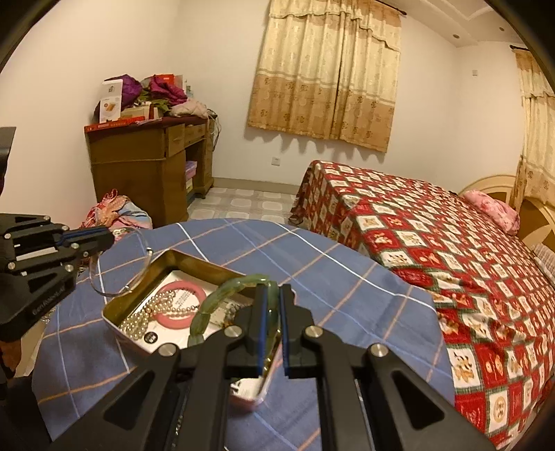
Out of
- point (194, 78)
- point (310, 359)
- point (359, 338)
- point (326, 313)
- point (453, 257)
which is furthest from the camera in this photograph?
point (194, 78)

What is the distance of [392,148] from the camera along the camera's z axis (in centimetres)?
200.4

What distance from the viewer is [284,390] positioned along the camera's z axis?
0.19 meters

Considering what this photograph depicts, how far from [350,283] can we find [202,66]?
7.610 feet

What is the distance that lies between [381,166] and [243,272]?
240.9 cm

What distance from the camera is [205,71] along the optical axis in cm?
158.6

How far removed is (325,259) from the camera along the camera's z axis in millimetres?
386

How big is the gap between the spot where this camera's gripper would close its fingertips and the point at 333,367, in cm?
7.9

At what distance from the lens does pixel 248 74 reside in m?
1.64

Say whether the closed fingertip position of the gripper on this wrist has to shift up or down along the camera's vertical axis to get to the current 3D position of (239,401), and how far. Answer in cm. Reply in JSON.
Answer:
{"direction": "down", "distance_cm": 10.7}

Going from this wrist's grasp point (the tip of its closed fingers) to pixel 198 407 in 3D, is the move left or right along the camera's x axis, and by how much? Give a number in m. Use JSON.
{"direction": "left", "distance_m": 0.019}

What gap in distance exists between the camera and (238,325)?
0.255 feet

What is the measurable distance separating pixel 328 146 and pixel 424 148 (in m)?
1.27

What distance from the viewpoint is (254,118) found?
72.77 inches

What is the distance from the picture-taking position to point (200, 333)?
117 millimetres

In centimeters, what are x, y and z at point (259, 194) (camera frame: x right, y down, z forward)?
(-12.5, -44.3, 222.6)

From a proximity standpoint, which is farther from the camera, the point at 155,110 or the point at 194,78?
the point at 194,78

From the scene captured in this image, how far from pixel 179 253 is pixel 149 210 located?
104.9 centimetres

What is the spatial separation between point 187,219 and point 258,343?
5.619 feet

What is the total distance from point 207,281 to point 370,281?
10.75 inches

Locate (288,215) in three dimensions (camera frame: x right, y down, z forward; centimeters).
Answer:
(15.3, -18.9, 190.7)

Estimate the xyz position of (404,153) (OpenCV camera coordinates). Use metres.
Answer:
(1.578, -0.985, 2.010)

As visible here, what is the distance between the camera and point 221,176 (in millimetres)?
2261

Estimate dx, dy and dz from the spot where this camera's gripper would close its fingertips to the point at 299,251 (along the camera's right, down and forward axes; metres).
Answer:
(0.052, -0.009, 0.271)

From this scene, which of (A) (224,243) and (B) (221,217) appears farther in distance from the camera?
(B) (221,217)

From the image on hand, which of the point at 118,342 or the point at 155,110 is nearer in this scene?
the point at 118,342

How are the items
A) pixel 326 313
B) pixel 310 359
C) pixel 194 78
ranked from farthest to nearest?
pixel 194 78, pixel 326 313, pixel 310 359
